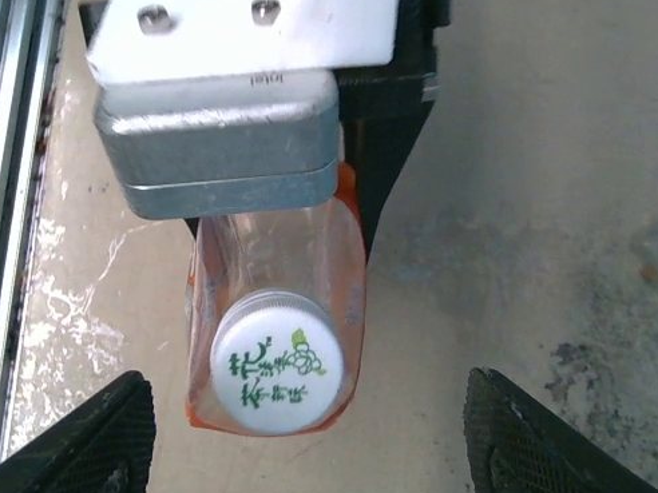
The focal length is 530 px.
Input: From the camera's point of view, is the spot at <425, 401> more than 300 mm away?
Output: Yes.
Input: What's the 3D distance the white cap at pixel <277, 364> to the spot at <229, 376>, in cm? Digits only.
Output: 1
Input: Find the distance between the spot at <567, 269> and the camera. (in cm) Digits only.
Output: 41
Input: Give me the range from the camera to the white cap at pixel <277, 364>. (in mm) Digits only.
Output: 114
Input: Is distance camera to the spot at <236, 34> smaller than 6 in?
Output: Yes.
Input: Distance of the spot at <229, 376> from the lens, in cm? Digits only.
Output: 11
